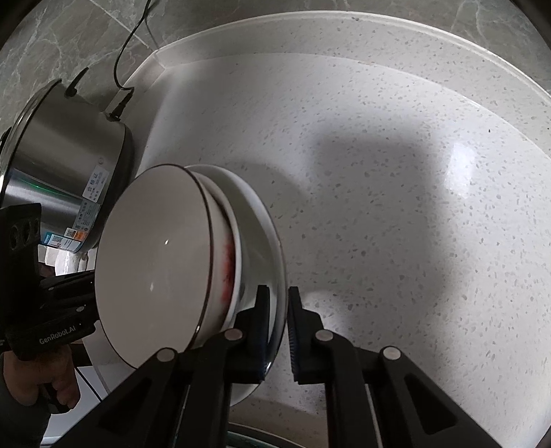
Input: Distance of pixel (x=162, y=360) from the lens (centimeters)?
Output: approx. 5.9 cm
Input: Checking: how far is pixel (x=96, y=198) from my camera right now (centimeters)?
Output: approx. 21.8 cm
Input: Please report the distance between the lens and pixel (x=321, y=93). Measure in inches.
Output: approx. 7.0 in
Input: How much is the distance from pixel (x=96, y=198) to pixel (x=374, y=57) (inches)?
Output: approx. 14.2 in
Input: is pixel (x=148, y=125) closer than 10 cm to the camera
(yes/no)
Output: no
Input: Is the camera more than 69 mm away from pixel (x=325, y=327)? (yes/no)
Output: yes
